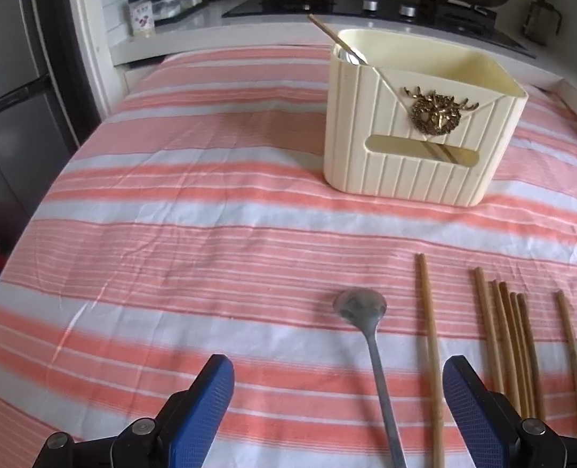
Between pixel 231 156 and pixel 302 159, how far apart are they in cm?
7.4

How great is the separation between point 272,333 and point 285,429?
2.58 inches

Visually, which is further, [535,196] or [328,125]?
[535,196]

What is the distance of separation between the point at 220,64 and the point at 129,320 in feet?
1.600

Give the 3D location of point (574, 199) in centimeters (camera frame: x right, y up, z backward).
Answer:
(34.5, 5.6, -29.0)

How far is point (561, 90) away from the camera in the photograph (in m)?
0.504

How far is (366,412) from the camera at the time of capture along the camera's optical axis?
17.3cm

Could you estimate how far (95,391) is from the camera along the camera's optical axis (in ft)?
0.609

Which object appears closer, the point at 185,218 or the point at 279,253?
the point at 279,253

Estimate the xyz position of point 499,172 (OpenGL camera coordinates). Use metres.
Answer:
(0.236, 0.077, -0.315)

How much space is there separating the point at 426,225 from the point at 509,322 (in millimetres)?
110

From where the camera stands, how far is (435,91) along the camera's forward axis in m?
0.204

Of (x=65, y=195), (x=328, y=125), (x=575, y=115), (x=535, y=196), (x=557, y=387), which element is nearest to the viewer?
(x=557, y=387)

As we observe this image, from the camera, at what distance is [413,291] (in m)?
0.226

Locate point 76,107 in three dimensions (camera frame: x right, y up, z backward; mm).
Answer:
(-529, 323, -645)

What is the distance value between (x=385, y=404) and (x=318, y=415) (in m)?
0.042

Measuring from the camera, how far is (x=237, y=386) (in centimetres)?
18.9

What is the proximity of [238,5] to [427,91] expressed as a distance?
795mm

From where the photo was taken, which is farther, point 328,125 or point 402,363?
point 328,125

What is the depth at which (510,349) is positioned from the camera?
0.185 m

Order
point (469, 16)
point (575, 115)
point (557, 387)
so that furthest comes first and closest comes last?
point (469, 16) → point (575, 115) → point (557, 387)

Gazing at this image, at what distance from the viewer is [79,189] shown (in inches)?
12.92

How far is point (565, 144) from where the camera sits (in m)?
0.375
